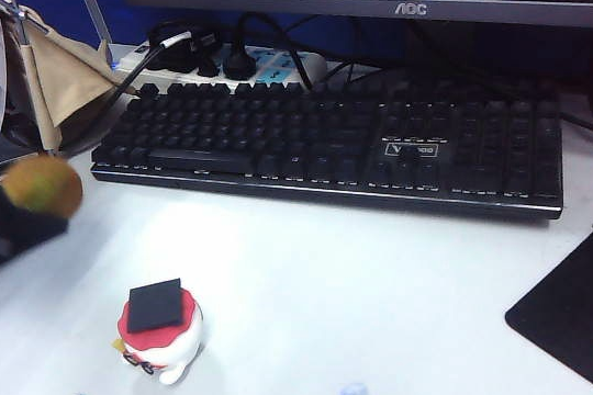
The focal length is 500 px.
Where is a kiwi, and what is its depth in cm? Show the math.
Position in the image: (45, 187)
Edge pixels: (4, 175), (81, 192)
Apparent size = sqrt((81 - 4)^2 + (192 - 175)^2) = 79 px
Actual size ≈ 5.5 cm
Distance = focal length * actual size / apparent size = 500 * 5.5 / 79 = 34.8 cm
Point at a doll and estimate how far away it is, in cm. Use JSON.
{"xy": [159, 330], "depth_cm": 31.8}
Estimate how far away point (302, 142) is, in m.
0.454
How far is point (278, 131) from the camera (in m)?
0.469
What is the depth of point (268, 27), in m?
0.587
